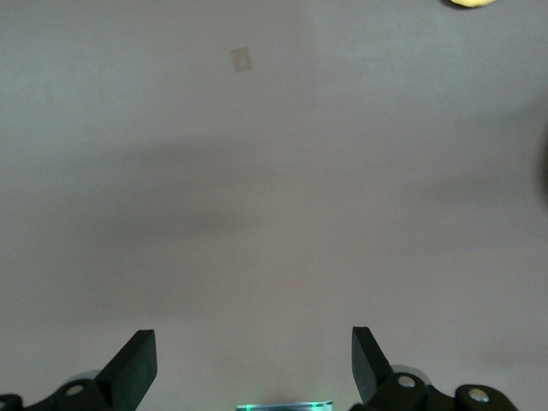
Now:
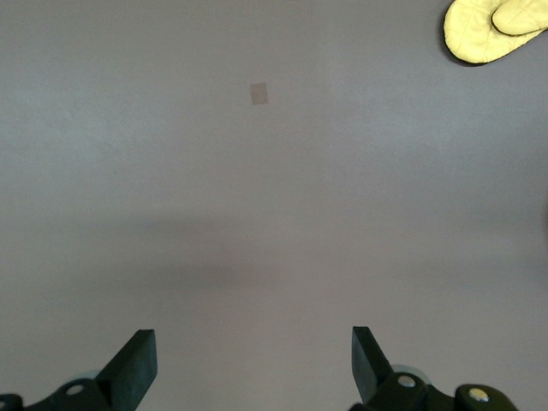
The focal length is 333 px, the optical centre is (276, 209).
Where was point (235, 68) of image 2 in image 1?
[213, 32]
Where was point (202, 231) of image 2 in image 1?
[200, 205]
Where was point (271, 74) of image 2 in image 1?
[253, 37]
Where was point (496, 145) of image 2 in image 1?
[489, 94]
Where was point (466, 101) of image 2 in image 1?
[459, 49]
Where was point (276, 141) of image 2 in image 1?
[264, 109]
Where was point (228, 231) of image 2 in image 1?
[226, 203]
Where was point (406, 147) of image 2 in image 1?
[398, 104]
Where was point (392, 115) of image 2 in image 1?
[383, 71]
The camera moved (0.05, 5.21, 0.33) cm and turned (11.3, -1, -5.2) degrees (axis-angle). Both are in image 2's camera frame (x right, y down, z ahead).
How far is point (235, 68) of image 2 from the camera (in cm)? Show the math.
In image 1: (213, 32)
Lens distortion: small
Without the rotation = (213, 32) rotated by (-11.3, 1, 5.2) degrees = (236, 105)
Disparity in y = 105 - 68 = 37 px
Pixels from centre = 105 - 209 = -104 px
Depth = (focal length · move down - pixels from centre · move ahead) / disparity = (333 · 5.21 - (-104) · 0.33) / 37 = (1734.93 - (-34.32)) / 37 = 1769.25 / 37 = 47.8 cm
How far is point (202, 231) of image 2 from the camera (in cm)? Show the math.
In image 1: (200, 205)
Lens distortion: small
Without the rotation = (200, 205) rotated by (-11.3, 1, 5.2) degrees = (203, 264)
Disparity in y = 264 - 231 = 33 px
Pixels from centre = 264 - 209 = 55 px
Depth = (focal length · move down - pixels from centre · move ahead) / disparity = (333 · 5.21 - 55 · 0.33) / 33 = (1734.93 - 18.15) / 33 = 1716.78 / 33 = 52.0 cm
